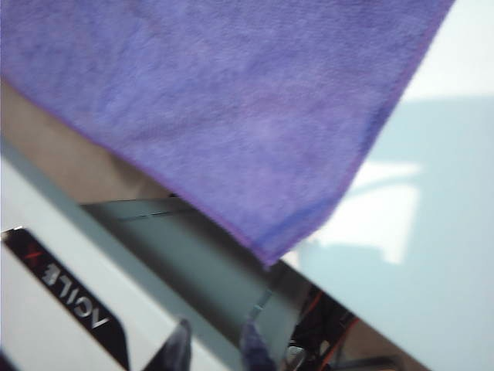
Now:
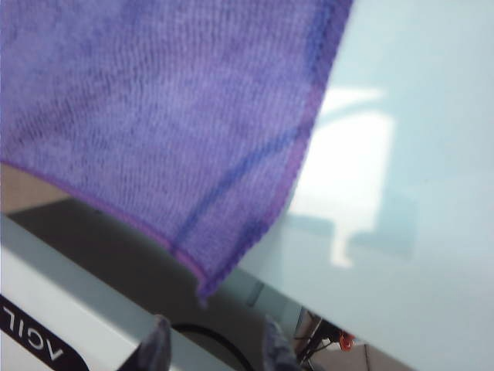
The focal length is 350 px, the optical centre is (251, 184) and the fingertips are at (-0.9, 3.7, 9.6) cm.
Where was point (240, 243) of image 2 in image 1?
[295, 235]
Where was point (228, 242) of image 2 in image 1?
[285, 234]
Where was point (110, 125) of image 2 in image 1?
[212, 140]
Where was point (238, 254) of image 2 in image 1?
[292, 242]
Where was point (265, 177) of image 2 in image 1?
[320, 193]
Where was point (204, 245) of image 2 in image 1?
[264, 234]
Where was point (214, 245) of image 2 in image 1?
[273, 235]
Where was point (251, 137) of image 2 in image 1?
[316, 164]
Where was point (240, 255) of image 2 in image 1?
[294, 243]
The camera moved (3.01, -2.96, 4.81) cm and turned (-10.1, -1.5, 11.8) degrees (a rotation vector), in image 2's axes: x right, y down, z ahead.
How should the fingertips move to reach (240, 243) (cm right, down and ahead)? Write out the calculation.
Match in image 1: (295, 235)
Lens distortion: small
With the camera's turn undone = (295, 235) rotated by (10.1, 1.5, -11.8) degrees = (307, 162)
Disparity in y = 162 − 243 = -81 px
Pixels from centre = 162 − 184 = -22 px
Depth = (focal length × move down − pixels from centre × move ahead) ÷ disparity = (350 × (-2.96) − (-22) × 4.81) ÷ (-81) = (-1036 − (-105.82)) ÷ (-81) = -930.18 ÷ (-81) = 11.5 cm
Right of the camera = (x − centre x) × depth ÷ focal length = (240 − 251) × 11.5 ÷ 350 = -0.4 cm
Down from the camera = (y − centre y) × depth ÷ focal length = (243 − 184) × 11.5 ÷ 350 = 1.9 cm
From the fingertips = (right, down, depth) − fingertips = (-0.4, 1.9, 11.5) − (-0.9, 3.7, 9.6) = (0.5, -1.8, 1.9) cm
Would closing now pinch that exact spot? no
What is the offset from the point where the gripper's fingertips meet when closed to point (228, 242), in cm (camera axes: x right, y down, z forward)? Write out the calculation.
Match in image 1: (285, 234)
Lens distortion: small
With the camera's turn undone = (285, 234) rotated by (10.1, 1.5, -11.8) degrees = (297, 164)
Disparity in y = 164 − 242 = -78 px
Pixels from centre = 164 − 184 = -20 px
Depth = (focal length × move down − pixels from centre × move ahead) ÷ disparity = (350 × (-2.96) − (-20) × 4.81) ÷ (-78) = (-1036 − (-96.2)) ÷ (-78) = -939.8 ÷ (-78) = 12.0 cm
Right of the camera = (x − centre x) × depth ÷ focal length = (228 − 251) × 12.0 ÷ 350 = -0.8 cm
Down from the camera = (y − centre y) × depth ÷ focal length = (242 − 184) × 12.0 ÷ 350 = 2.0 cm
From the fingertips = (right, down, depth) − fingertips = (-0.8, 2.0, 12.0) − (-0.9, 3.7, 9.6) = (0.1, -1.7, 2.4) cm
Would closing now pinch that exact spot? no
